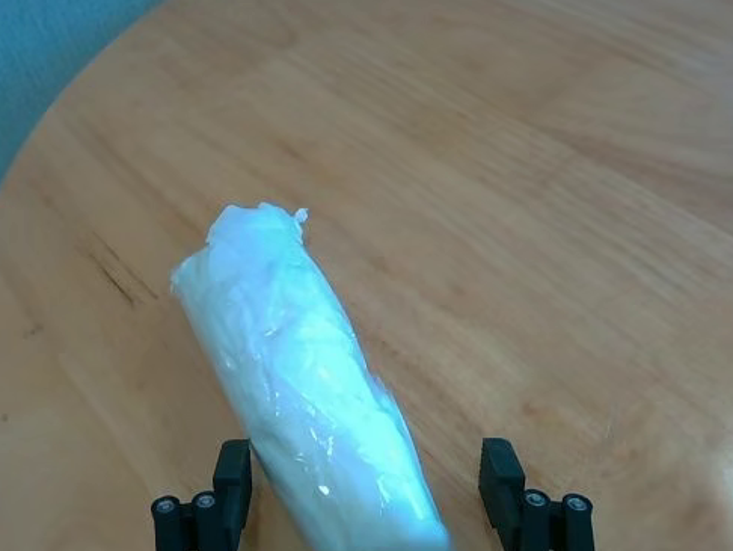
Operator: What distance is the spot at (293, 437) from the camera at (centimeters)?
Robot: Approx. 16 cm.
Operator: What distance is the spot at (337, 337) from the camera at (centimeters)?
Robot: Approx. 17 cm.
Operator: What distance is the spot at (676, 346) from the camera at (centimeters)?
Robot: Approx. 21 cm.
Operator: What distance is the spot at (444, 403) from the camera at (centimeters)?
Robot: Approx. 20 cm.
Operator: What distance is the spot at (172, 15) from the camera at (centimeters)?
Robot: Approx. 36 cm.
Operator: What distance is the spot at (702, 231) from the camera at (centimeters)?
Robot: Approx. 25 cm.
